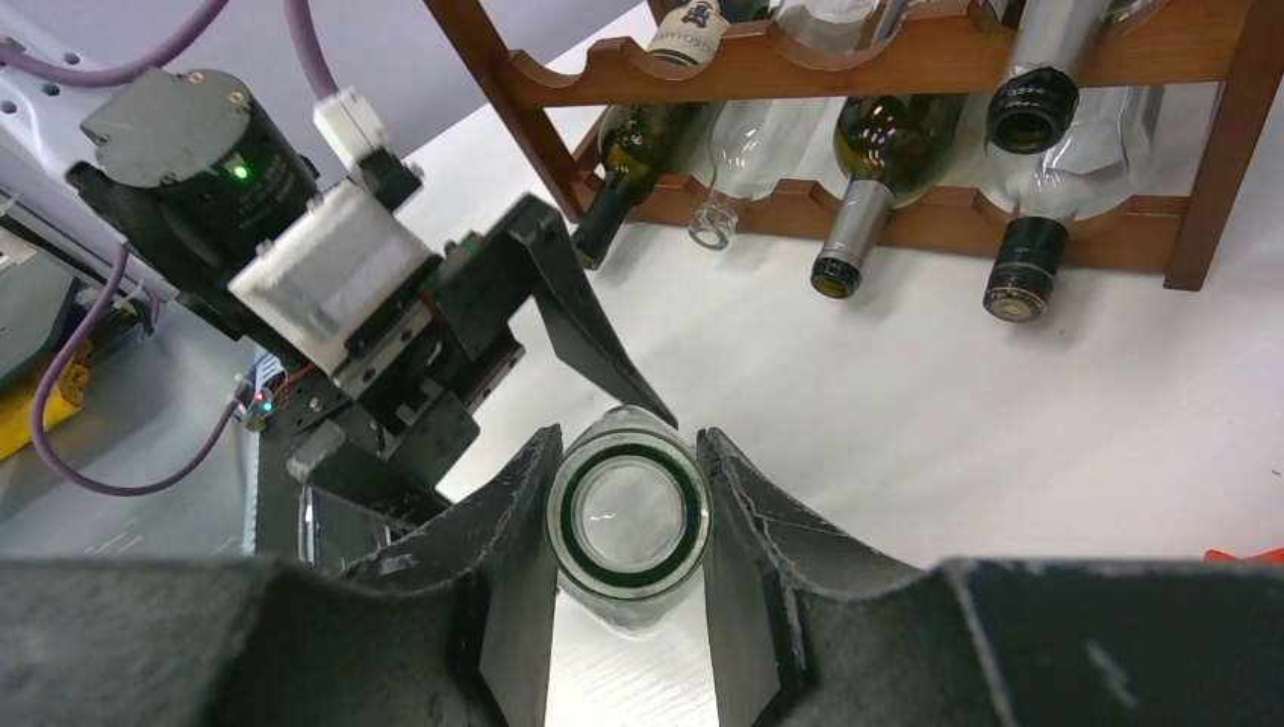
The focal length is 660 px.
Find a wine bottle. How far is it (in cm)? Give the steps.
Location: (1036, 97)
Edges: (1010, 59), (1076, 82)
Size in the image = √((1076 - 1010)² + (82 - 59)²) = 70 px
True size ≈ 2.5 cm
Distance from the camera = focal length × true size / size in the image = 660 × 2.5 / 70 = 23.6 cm
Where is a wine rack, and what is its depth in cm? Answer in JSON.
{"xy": [1192, 41], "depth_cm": 24.4}
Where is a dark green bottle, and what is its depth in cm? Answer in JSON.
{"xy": [648, 132], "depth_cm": 49.7}
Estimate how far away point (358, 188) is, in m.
0.192
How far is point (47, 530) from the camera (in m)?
0.625
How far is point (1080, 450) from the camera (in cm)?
30.3
